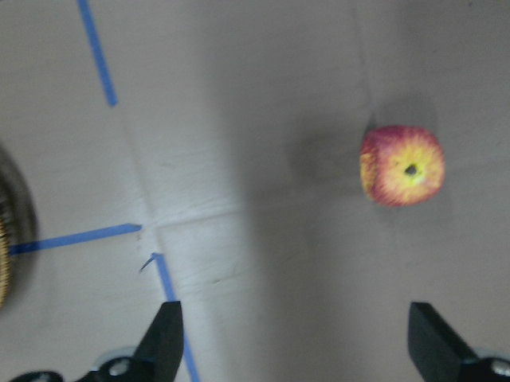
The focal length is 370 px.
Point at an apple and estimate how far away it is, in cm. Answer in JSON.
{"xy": [401, 158], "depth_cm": 31.9}
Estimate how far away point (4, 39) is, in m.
0.376
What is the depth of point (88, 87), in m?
0.382
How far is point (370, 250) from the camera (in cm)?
39.8
